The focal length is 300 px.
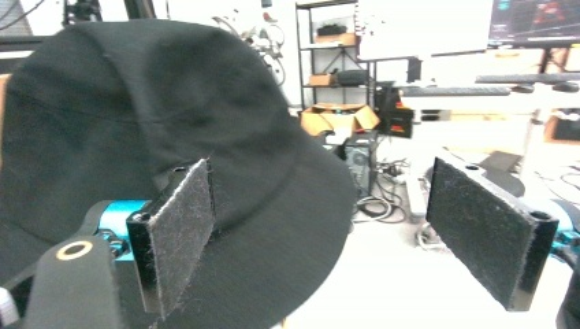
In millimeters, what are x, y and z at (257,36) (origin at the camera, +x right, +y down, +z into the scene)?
(-348, -1403, 3262)

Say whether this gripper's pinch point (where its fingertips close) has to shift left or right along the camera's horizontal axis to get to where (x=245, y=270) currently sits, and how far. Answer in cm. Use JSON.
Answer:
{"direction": "left", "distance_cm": 3.6}

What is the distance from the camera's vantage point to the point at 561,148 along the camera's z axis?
2061mm

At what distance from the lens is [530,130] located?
5.023ft

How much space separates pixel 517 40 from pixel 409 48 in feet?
1.587

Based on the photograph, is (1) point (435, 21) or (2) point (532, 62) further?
(2) point (532, 62)

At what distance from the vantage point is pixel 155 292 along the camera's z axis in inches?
2.69

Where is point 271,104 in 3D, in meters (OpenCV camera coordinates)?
(-0.014, -0.046, 0.232)

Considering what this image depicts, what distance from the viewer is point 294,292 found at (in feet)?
0.619

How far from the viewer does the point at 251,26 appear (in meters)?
3.168

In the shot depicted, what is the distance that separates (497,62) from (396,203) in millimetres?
1222

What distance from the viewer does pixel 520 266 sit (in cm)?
6.8

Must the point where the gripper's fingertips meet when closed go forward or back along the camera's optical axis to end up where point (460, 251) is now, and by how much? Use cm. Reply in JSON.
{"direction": "back", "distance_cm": 2.3}

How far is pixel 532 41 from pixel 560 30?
0.317 feet

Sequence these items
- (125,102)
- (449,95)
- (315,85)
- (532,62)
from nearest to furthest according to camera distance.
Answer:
1. (125,102)
2. (449,95)
3. (532,62)
4. (315,85)

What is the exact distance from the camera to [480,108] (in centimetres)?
123.6

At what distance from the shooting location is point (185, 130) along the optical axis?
0.193m

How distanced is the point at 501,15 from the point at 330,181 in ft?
5.439

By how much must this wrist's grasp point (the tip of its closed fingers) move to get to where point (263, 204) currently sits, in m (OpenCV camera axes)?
(-0.027, 0.022, 0.099)

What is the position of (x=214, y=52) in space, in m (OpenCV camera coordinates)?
(-0.052, -0.077, 0.205)

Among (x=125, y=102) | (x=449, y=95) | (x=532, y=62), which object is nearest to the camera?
(x=125, y=102)

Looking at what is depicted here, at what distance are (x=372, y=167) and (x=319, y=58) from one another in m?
2.036

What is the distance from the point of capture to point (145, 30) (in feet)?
0.619

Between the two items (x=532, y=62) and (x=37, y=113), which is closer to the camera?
(x=37, y=113)

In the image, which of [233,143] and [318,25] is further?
[318,25]

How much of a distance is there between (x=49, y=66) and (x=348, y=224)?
0.757 feet

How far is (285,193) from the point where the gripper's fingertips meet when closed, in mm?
113
